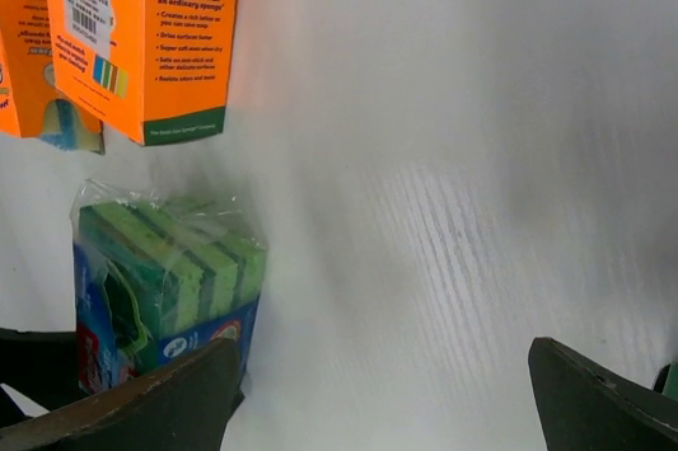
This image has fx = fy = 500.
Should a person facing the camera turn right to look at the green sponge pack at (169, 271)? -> yes
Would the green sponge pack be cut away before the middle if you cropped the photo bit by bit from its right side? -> no
